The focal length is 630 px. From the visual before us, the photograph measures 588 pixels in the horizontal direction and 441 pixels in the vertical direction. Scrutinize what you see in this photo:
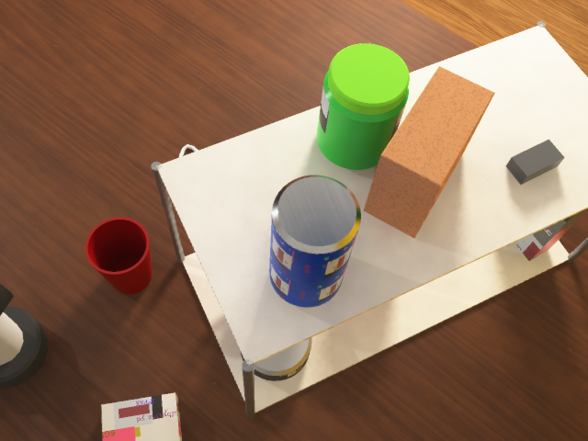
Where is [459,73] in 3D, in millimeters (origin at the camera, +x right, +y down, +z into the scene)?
(182, -162, 686)

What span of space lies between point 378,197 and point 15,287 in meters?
0.49

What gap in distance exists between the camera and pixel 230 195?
0.60 meters

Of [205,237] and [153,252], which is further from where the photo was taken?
[153,252]

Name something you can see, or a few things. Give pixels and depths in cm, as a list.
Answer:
- block (535, 162): 61.6 cm
- cup (120, 254): 79.0 cm
- box (425, 151): 51.8 cm
- jar (361, 105): 53.1 cm

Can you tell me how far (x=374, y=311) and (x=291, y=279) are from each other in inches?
12.30

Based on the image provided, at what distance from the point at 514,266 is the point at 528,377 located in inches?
5.68

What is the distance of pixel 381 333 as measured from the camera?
775 mm

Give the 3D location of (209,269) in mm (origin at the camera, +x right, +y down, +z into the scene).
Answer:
(-77, 44, 564)

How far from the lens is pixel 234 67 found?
96.4cm

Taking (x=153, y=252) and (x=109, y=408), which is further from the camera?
(x=153, y=252)

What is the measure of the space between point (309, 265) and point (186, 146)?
0.47 metres

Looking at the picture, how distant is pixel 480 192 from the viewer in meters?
0.62

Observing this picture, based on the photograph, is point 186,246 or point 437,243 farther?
point 186,246

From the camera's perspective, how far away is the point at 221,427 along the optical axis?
71.9 cm

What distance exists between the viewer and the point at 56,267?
799 millimetres

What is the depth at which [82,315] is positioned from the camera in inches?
30.38

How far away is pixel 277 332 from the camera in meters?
0.54
